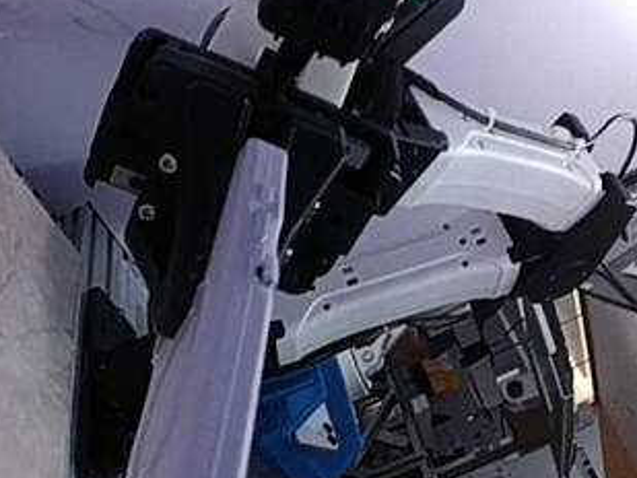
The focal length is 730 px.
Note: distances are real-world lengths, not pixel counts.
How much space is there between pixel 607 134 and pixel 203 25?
46.9cm

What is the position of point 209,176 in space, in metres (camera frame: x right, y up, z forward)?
(-0.032, 0.018, 0.210)

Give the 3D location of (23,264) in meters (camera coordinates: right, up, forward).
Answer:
(-0.222, -0.021, 0.521)

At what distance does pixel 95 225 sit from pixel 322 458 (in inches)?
16.04

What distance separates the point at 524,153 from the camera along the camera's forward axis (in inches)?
18.38

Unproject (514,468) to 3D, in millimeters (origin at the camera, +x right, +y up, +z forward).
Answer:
(1057, -1224, 3685)

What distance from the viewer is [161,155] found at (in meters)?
0.240

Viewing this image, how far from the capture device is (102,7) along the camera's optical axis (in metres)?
0.588

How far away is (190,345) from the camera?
0.154 m

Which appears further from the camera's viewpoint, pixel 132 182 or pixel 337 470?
pixel 337 470

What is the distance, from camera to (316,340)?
0.558 meters

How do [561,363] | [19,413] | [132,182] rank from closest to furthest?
[132,182], [19,413], [561,363]

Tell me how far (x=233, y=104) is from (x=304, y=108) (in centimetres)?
3.2

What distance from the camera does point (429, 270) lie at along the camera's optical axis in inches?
22.82

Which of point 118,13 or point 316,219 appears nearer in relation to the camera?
point 316,219

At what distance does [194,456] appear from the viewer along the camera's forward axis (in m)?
0.116

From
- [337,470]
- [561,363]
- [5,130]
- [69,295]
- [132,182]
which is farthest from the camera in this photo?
[337,470]

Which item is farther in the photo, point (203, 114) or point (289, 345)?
point (289, 345)

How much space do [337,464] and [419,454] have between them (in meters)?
2.988

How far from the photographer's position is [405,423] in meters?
3.875

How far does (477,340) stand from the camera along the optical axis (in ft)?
2.944

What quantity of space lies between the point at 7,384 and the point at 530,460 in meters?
3.675
